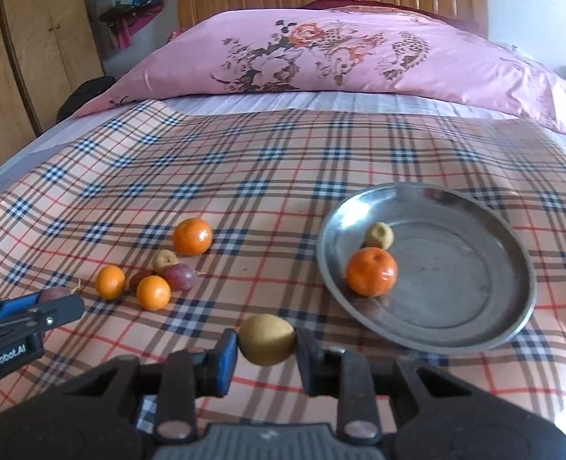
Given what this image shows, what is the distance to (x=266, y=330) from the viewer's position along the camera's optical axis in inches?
5.06

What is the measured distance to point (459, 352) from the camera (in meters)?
0.182

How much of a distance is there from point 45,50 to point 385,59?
206.8 centimetres

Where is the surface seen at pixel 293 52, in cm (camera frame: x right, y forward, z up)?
(3.2, 74.8, 46.9)

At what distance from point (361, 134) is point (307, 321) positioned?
34.7cm

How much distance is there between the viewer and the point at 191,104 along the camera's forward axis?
2.718 ft

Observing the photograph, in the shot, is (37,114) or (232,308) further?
(37,114)

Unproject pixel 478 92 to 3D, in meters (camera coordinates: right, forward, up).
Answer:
(0.533, 0.693, 0.388)

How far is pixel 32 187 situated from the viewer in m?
0.434

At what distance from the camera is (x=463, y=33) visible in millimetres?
960

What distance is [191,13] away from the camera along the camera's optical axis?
1.720m

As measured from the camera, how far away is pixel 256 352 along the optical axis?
125 mm

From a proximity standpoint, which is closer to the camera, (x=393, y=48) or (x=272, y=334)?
(x=272, y=334)

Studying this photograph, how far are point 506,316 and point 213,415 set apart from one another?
9.40 inches

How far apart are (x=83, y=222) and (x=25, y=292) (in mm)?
142

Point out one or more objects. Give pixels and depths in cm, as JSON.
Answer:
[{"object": "yellow-brown fruit", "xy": [267, 339], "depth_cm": 12.6}, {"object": "orange", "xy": [371, 271], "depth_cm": 24.4}, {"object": "metal plate", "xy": [483, 321], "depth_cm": 22.1}]

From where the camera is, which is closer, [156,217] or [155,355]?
[155,355]

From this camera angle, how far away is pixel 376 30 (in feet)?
2.484
